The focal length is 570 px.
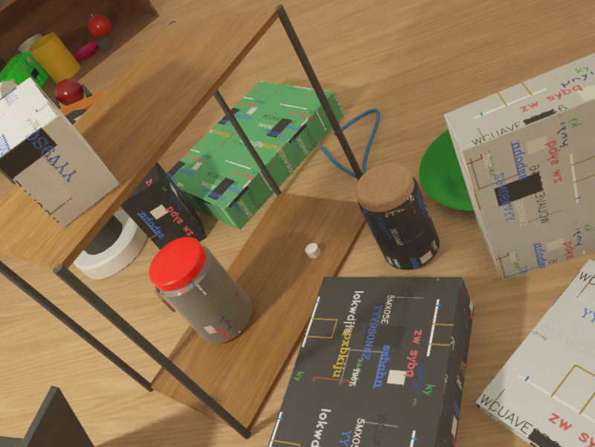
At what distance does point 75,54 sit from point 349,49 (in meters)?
1.02

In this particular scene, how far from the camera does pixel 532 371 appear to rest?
1.761ft

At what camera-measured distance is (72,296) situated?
955 mm

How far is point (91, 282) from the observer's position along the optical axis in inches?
37.68

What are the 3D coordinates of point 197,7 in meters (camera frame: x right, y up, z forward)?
(-0.290, 0.627, 1.653)

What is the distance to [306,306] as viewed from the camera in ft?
2.35

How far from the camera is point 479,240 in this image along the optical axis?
0.68 metres

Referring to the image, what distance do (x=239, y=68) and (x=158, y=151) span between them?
823 mm

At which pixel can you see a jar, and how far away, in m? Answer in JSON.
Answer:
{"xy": [200, 290], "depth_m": 0.662}

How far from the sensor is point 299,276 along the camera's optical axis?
2.475 feet

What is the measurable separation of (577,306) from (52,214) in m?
0.49

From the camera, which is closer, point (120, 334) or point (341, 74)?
point (120, 334)

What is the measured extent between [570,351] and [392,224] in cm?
21.5

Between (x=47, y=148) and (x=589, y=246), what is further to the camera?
(x=589, y=246)

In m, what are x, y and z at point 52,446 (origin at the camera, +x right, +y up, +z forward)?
(-0.249, -0.226, 0.577)

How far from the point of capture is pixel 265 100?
3.342 ft

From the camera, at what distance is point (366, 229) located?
0.77m

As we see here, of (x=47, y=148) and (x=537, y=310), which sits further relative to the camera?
(x=537, y=310)

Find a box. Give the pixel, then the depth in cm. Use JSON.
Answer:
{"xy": [163, 209], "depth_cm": 85.0}
